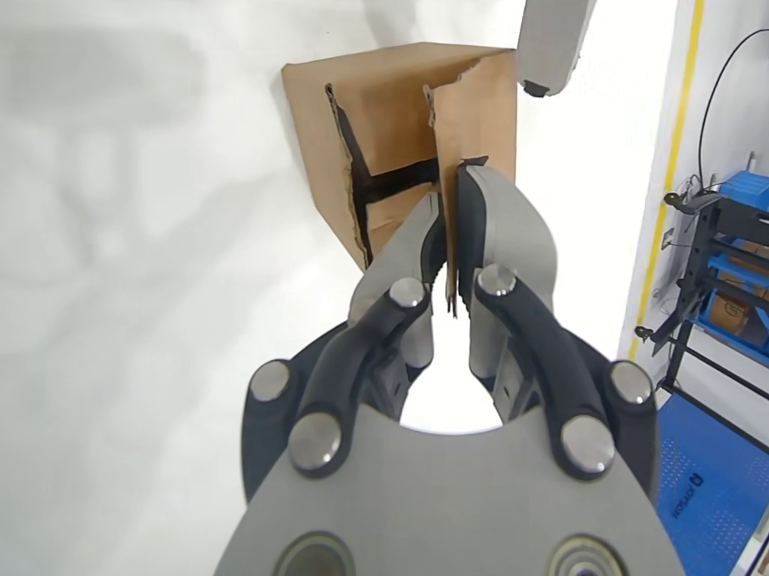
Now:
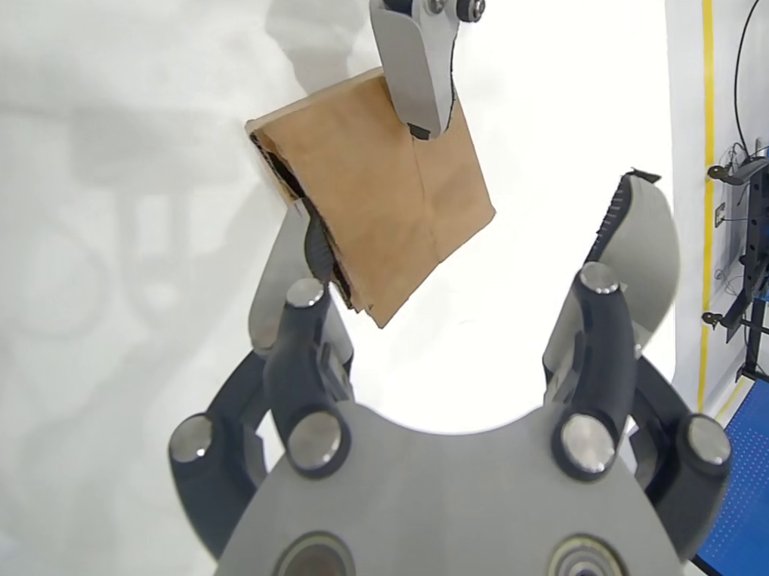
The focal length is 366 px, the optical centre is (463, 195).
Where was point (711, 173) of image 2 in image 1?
[668, 199]
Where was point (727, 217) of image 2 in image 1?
[673, 241]
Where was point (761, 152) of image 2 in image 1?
[715, 187]
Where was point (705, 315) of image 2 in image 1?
[638, 328]
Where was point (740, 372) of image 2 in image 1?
[660, 384]
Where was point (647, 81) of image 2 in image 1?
[644, 114]
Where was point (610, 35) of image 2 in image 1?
[622, 67]
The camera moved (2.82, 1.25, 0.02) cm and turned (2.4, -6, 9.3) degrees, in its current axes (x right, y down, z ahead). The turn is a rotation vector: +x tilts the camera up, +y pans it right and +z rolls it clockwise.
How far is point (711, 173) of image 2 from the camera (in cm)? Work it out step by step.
Same point in image 1: (668, 199)
Lens distortion: too large to triangulate
Estimated depth ≈ 184.7 cm
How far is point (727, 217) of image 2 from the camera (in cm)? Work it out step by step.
Same point in image 1: (673, 241)
Lens distortion: too large to triangulate
Estimated depth ≈ 215.3 cm
